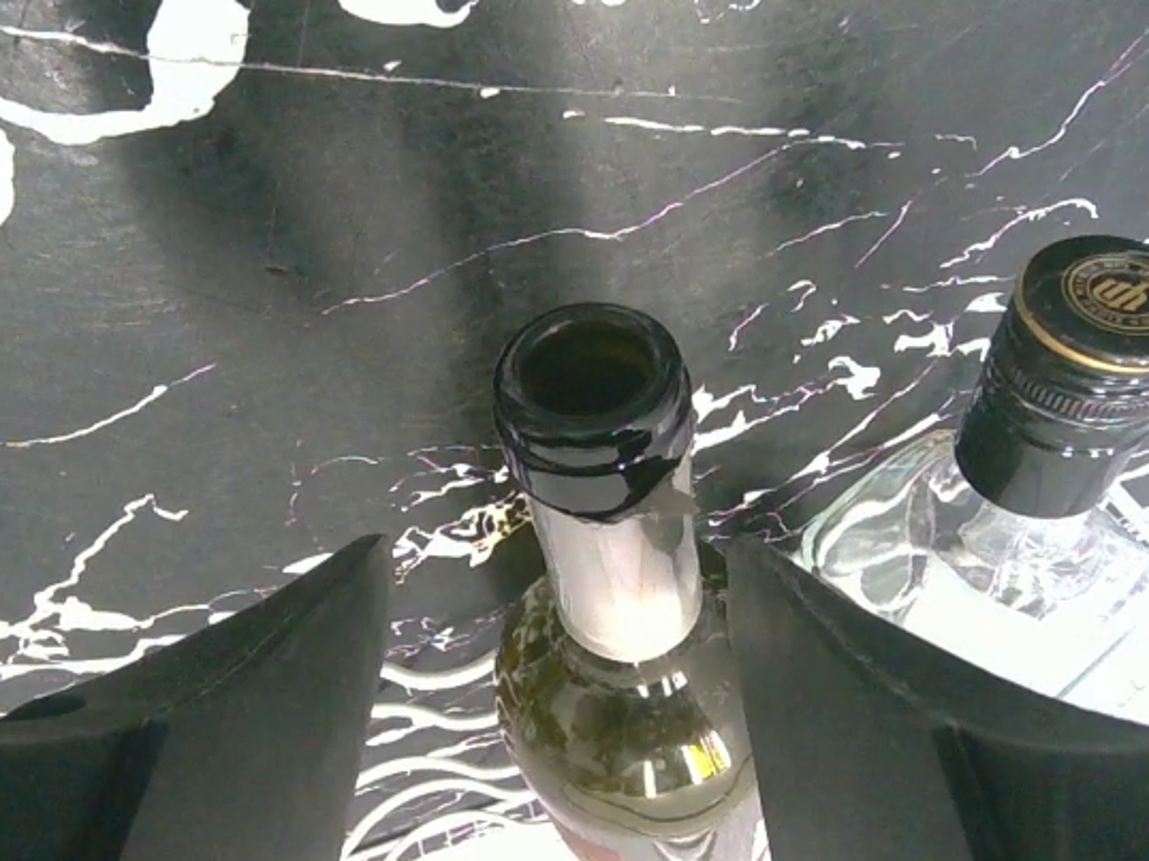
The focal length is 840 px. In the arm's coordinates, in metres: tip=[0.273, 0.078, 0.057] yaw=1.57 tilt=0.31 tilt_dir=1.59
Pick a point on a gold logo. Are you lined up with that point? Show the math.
Gold logo: at (1122, 291)
Spot straight below the gripper: (556, 549)
Offset right in the picture ≈ 0.091 m
Offset up in the picture ≈ 0.043 m
Picture right, in the arm's axes = (cos(yaw), sin(yaw)) = (cos(1.57), sin(1.57)) = (0.001, 1.000)
Picture up, in the arm's axes = (-sin(yaw), cos(yaw)) = (-1.000, 0.001)
Move = offset right × picture right + offset up × picture up = 0.091 × (0.001, 1.000) + 0.043 × (-1.000, 0.001) = (-0.043, 0.091) m
Target = tip + move = (0.273, 0.078) + (-0.043, 0.091) = (0.230, 0.169) m
Length of the move = √((-0.043)² + 0.091²) = 0.101 m
Lined up (within 0.02 m)? 0.101 ≥ 0.02, so no
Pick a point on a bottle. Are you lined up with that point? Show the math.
Bottle: at (618, 691)
Spot straight below the gripper: (556, 549)
Offset right in the picture ≈ 0.010 m
Offset up in the picture ≈ -0.039 m
Picture right, in the arm's axes = (cos(yaw), sin(yaw)) = (cos(1.57), sin(1.57)) = (0.001, 1.000)
Picture up, in the arm's axes = (-sin(yaw), cos(yaw)) = (-1.000, 0.001)
Move = offset right × picture right + offset up × picture up = 0.010 × (0.001, 1.000) + (-0.039) × (-1.000, 0.001) = (0.039, 0.010) m
Target = tip + move = (0.273, 0.078) + (0.039, 0.010) = (0.312, 0.088) m
Length of the move = √(0.039² + 0.010²) = 0.040 m
Lined up (within 0.02 m)? 0.040 ≥ 0.02, so no
